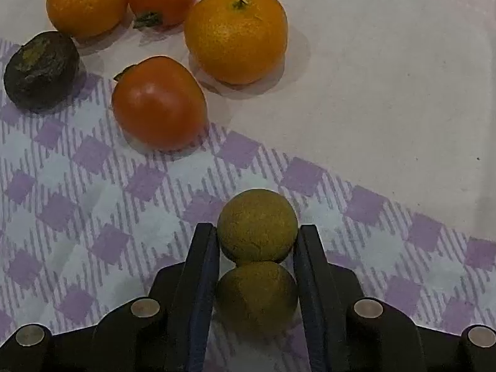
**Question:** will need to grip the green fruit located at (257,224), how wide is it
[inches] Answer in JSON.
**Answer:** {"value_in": 1.0}

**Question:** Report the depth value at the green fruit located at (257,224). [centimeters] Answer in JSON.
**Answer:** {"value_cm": 11.2}

